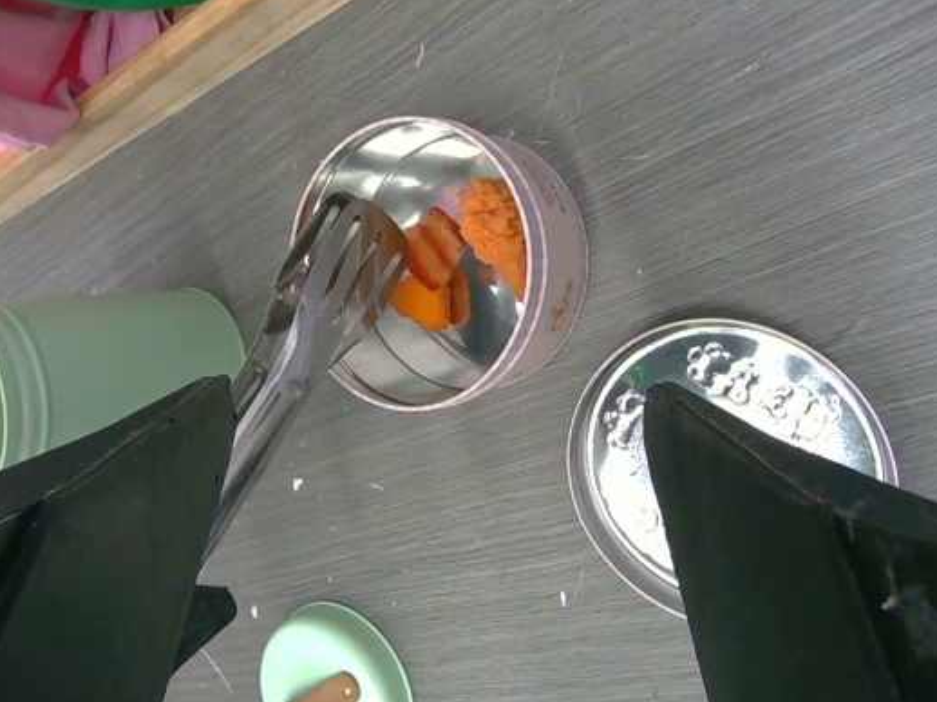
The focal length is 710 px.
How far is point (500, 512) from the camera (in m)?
0.38
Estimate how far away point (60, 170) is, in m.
0.54
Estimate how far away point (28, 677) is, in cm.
7.7
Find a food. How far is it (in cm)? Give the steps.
Position in the image: (489, 221)
Edge pixels: (482, 177), (501, 279)
Size in pixels = √((501 − 482)² + (279 − 177)²) = 104 px
Physical size ≈ 4.9 cm
Depth = focal length × physical size / size in pixels = 710 × 4.9 / 104 = 33.5 cm
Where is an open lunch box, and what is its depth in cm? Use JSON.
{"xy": [547, 275], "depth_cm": 30.4}
